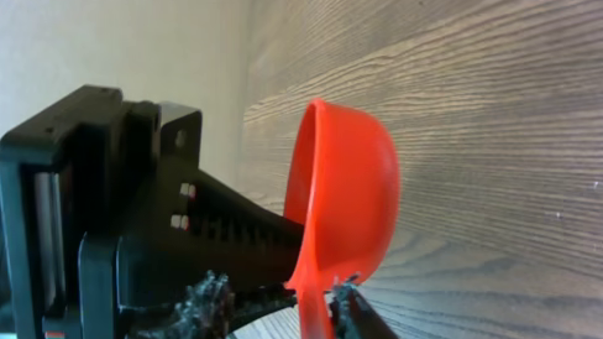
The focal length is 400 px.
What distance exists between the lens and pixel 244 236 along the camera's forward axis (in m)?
0.14

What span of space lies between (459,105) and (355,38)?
17.7cm

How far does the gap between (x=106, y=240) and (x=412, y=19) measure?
31.5 centimetres

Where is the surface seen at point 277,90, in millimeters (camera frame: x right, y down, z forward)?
(-39, -127, 646)

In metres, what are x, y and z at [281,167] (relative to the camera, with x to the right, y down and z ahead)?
(-0.031, -0.003, 0.597)

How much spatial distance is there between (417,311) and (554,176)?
0.474 ft

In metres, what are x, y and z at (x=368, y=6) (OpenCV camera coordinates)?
(0.069, -0.166, 0.406)

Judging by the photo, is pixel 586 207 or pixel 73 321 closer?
pixel 73 321

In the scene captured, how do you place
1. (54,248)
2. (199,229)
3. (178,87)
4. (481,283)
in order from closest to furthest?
(54,248), (199,229), (481,283), (178,87)

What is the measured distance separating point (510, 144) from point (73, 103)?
23.3cm

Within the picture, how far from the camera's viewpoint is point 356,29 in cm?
42.7

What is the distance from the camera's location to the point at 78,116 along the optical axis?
0.344 ft

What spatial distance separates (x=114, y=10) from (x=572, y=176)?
0.74m

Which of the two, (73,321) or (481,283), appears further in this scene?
(481,283)

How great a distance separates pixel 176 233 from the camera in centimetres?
11.3

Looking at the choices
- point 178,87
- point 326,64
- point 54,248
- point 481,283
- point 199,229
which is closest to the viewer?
point 54,248

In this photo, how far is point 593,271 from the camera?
0.653ft

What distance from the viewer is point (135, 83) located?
0.72 meters

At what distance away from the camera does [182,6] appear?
747mm

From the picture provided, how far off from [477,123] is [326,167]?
187 millimetres

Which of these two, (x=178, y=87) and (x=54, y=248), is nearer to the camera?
(x=54, y=248)

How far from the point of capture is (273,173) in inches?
24.57

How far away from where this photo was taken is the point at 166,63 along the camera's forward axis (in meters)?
0.75
